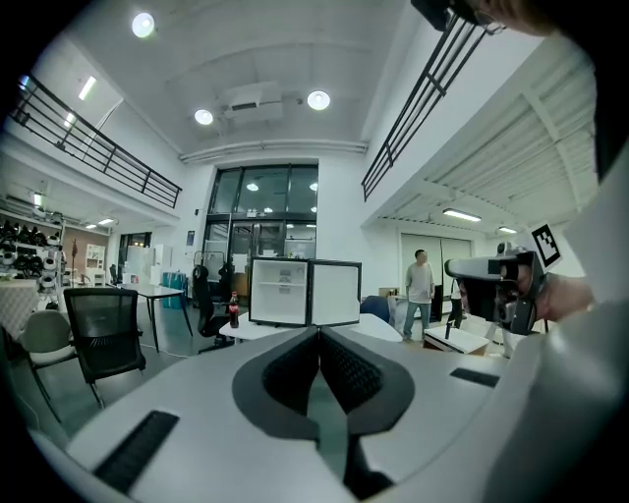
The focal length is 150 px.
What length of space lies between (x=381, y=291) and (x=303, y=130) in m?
5.269

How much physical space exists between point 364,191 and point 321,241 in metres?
1.934

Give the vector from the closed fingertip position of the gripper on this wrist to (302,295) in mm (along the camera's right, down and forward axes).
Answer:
(-129, 294, 1082)

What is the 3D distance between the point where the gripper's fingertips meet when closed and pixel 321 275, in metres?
0.892

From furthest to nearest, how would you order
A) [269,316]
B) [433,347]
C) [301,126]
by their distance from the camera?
[301,126], [433,347], [269,316]

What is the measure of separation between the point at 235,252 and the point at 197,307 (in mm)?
1989

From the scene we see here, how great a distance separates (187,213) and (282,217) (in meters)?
3.195

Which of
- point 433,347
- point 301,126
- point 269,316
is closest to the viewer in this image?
point 269,316

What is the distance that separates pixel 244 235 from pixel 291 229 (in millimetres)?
1449

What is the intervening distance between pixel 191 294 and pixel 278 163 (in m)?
4.982

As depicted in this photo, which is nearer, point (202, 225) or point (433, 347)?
point (433, 347)

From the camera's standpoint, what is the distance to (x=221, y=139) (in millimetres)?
3572

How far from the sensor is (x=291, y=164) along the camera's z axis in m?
4.437

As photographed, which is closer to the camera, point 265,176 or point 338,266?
point 338,266

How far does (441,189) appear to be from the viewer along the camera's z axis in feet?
6.560

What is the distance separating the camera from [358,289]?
1.080 metres

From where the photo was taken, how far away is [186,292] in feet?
11.889

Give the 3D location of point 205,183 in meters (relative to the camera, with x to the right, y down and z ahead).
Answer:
(-3.629, -2.289, 3.934)

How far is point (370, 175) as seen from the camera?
11.634 ft

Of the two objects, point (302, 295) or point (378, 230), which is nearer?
point (302, 295)

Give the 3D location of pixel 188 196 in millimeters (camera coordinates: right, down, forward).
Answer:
(-4270, -1865, 3850)

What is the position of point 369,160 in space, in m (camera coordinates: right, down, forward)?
(1.484, -2.644, 3.719)

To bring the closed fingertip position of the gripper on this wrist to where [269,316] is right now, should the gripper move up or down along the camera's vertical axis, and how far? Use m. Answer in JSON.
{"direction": "down", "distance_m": 0.422}

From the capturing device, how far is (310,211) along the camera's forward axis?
4.276m

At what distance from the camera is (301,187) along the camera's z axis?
440.4 centimetres

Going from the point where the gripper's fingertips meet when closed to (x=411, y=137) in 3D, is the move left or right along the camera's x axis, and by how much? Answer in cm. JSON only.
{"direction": "right", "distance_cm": 138.1}

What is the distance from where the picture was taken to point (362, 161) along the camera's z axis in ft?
13.586
